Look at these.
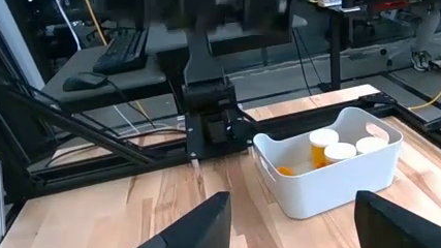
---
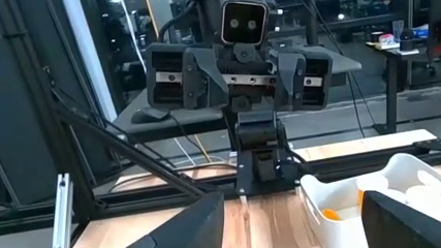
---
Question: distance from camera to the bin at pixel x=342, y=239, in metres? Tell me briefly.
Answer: Estimated at 0.400 metres.

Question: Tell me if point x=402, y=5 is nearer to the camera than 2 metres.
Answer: no

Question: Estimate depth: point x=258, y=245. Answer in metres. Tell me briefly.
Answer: 0.499 metres from the camera.

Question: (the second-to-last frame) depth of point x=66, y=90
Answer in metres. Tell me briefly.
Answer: The camera is 0.961 metres from point x=66, y=90.

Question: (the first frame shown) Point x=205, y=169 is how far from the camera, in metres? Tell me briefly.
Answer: I'd estimate 0.613 metres.

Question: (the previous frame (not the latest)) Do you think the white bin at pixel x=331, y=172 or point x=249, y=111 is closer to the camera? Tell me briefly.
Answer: The white bin at pixel x=331, y=172 is closer to the camera.

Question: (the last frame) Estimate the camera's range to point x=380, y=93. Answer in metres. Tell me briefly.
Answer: Close to 3.356 metres.

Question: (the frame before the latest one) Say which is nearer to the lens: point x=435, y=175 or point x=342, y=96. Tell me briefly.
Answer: I'd say point x=435, y=175.

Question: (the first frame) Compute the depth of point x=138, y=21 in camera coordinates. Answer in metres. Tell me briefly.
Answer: Roughly 0.290 metres.

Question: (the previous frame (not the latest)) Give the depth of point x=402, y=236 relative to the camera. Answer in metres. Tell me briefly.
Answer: Approximately 0.069 metres.

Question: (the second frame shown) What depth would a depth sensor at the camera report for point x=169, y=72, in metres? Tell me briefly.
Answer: Point x=169, y=72 sits about 0.329 metres away.

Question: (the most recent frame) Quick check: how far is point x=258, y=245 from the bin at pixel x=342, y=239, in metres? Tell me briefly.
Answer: Around 0.143 metres.

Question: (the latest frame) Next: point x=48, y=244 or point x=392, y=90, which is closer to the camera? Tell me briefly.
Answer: Closer: point x=48, y=244

